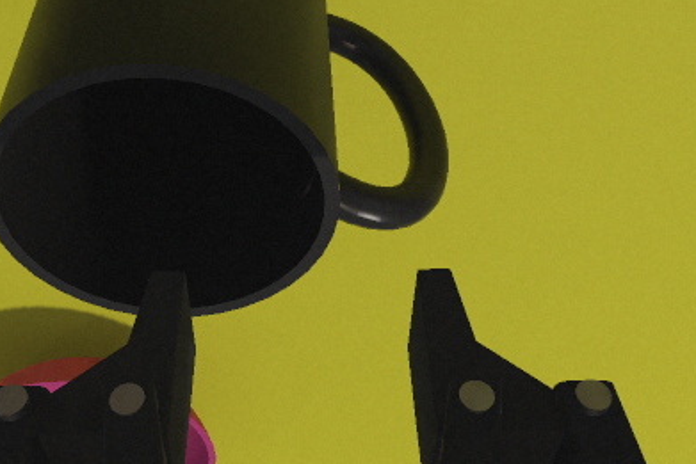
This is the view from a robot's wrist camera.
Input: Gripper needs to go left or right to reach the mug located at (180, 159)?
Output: left
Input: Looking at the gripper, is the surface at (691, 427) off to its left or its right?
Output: right
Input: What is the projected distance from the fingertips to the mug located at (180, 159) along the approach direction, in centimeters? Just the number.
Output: 8.2
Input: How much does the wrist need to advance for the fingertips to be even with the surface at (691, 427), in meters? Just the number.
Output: 0.141
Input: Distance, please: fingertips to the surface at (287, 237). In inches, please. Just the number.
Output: 2.2
